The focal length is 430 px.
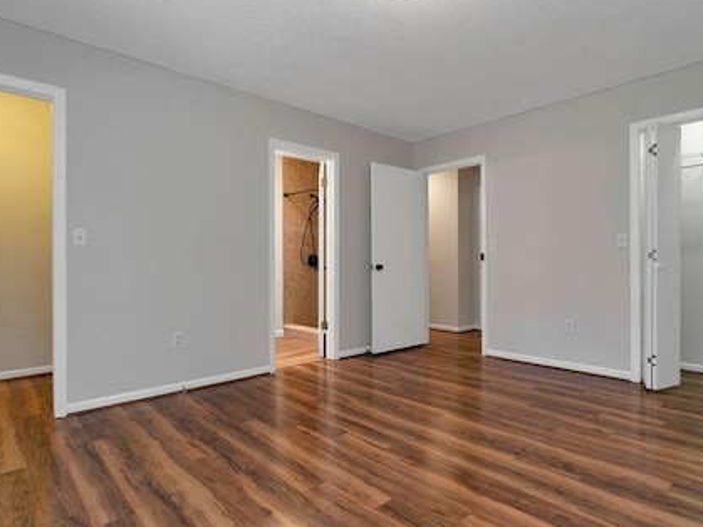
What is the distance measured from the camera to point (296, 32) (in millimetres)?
2714

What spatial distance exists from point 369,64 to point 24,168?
10.5 feet

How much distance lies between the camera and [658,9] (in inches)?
92.0

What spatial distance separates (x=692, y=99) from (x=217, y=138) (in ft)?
12.2

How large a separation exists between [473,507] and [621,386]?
7.40 feet

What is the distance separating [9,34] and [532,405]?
409 centimetres

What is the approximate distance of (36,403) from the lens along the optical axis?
3199 millimetres

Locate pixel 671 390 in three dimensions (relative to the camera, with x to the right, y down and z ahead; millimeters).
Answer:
(2474, 974, 3145)

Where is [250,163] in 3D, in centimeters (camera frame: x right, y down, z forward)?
(-86, -87, 376)

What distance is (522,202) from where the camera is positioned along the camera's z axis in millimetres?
4125

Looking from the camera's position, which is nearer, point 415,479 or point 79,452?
point 415,479

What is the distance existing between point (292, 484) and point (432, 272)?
4791 mm

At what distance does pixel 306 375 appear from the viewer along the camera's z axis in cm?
382

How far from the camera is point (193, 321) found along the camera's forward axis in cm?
346

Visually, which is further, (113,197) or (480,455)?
(113,197)

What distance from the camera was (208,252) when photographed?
11.6 ft

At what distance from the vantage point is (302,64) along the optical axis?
3.16 metres

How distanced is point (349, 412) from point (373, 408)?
17 cm

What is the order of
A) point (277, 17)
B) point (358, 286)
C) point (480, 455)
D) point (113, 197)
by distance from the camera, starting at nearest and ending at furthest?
1. point (480, 455)
2. point (277, 17)
3. point (113, 197)
4. point (358, 286)

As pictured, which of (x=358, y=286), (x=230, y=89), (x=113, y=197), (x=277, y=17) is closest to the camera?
(x=277, y=17)

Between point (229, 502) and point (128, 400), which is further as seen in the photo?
point (128, 400)

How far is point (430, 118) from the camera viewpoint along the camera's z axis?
14.2 ft

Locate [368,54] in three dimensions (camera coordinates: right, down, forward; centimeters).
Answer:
(13, -148, 298)
